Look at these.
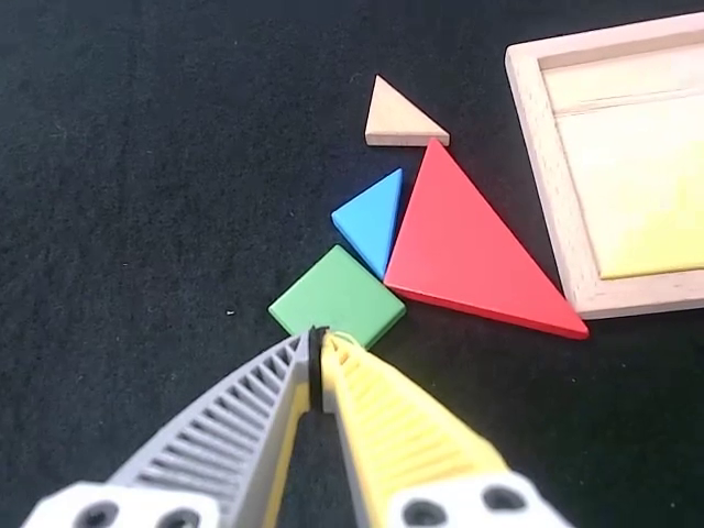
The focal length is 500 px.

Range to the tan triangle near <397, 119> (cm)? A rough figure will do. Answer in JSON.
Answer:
{"value_cm": 20}
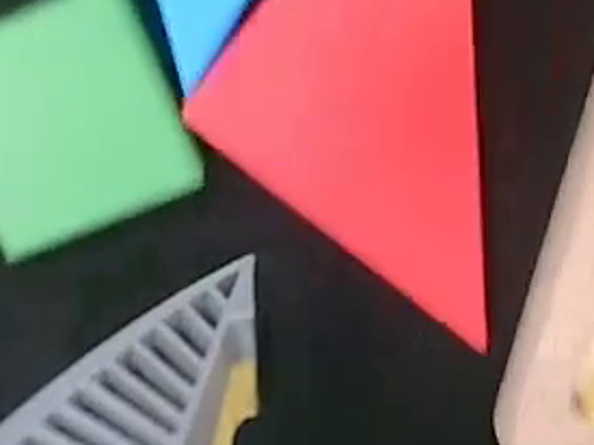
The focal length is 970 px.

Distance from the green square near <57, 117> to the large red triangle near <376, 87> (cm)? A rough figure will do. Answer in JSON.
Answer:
{"value_cm": 5}
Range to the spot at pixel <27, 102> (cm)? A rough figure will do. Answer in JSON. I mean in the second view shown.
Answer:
{"value_cm": 16}
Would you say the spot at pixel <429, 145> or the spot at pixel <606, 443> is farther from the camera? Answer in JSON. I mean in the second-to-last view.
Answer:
{"value": "spot at pixel <429, 145>"}
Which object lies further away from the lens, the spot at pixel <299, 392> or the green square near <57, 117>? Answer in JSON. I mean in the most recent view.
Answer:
{"value": "spot at pixel <299, 392>"}
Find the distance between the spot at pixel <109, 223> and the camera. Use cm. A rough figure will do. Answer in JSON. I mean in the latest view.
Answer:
{"value_cm": 17}
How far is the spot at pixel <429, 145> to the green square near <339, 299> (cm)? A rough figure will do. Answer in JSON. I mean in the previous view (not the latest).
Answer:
{"value_cm": 7}
